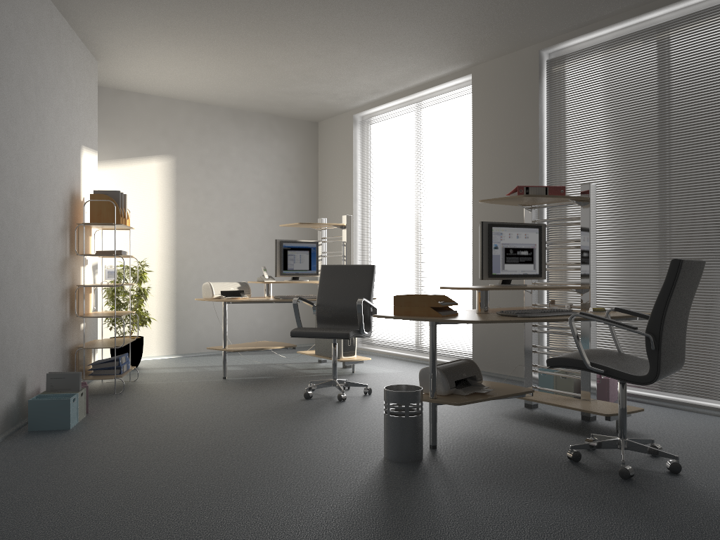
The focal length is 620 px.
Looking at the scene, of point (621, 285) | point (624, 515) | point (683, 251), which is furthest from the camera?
point (621, 285)

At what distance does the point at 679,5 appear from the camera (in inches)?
180

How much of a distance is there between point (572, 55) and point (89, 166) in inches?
172

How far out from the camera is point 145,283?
7015 millimetres

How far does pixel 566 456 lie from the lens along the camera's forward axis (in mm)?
3325

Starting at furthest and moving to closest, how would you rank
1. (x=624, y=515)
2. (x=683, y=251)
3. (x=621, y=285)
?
1. (x=621, y=285)
2. (x=683, y=251)
3. (x=624, y=515)

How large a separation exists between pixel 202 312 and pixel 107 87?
271 cm

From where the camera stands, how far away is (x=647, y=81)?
4.76 meters

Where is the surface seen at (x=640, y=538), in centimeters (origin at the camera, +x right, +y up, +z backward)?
(103, -99, -230)

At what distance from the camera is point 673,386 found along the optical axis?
458 centimetres

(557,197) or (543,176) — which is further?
(543,176)

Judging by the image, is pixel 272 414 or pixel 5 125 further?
pixel 272 414

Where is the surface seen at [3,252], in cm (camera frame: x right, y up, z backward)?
(-214, 10, -373)

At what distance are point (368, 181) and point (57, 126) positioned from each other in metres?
3.75

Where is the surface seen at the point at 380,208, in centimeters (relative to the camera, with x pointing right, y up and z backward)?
(24, 75, -759)

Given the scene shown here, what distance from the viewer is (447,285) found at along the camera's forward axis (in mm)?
6478

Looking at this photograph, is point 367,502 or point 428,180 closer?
point 367,502

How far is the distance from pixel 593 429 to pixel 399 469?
4.83ft

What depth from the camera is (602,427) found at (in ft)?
13.0

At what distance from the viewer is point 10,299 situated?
12.6 feet

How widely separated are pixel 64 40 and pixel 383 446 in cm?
399

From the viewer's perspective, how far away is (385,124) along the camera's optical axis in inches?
295

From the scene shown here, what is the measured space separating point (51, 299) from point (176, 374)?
1670 mm
